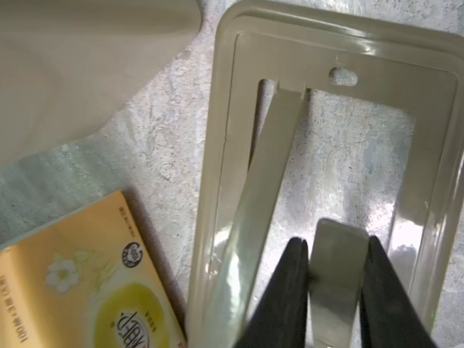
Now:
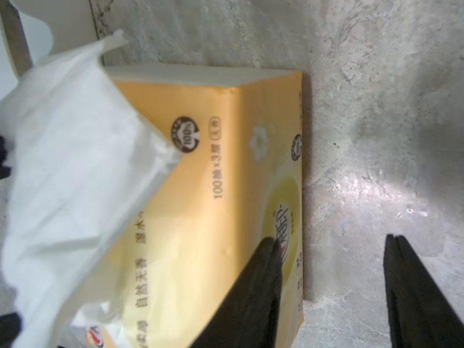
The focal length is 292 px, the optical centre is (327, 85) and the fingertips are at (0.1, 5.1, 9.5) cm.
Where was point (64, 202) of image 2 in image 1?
out of view
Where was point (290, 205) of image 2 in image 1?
[140, 308]
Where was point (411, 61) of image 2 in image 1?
[202, 147]
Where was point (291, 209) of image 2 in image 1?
[144, 310]
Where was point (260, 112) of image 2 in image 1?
[57, 250]
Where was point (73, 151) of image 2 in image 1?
out of view
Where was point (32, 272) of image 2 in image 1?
out of view
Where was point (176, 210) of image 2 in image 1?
out of view
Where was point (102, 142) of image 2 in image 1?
out of view
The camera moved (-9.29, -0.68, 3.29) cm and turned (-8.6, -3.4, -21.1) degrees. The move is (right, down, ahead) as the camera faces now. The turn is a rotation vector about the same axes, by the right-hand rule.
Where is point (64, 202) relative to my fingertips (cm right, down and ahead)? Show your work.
In image 1: out of view, so can't triangulate
Estimated depth: about 8.1 cm
Right of the camera: about -7.3 cm
Down from the camera: about 3.0 cm
From the fingertips = (right, down, depth) - fingertips = (-7.3, 3.0, 8.1) - (0.1, 5.1, 9.5) = (-7.4, -2.1, -1.4) cm
Between the fingers? no
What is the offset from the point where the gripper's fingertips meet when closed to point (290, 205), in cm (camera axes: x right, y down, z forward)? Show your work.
In image 1: (140, 308)
Lens distortion: small
Corrected for the turn = (140, 308) rotated by (8.6, 3.4, 21.1) degrees = (124, 172)
Disparity in x = 124 - 290 = -166 px
Pixels from centre = 124 - 327 = -203 px
Depth = (focal length * move right - pixels from centre * move ahead) / disparity = (292 * (-9.29) - (-203) * 3.29) / (-166) = (-2712.68 - (-667.87)) / (-166) = -2044.81 / (-166) = 12.3 cm
Right of the camera: about -1.6 cm
Down from the camera: about 4.7 cm
From the fingertips = (right, down, depth) - fingertips = (-1.6, 4.7, 12.3) - (0.1, 5.1, 9.5) = (-1.7, -0.4, 2.8) cm
Between the fingers? no
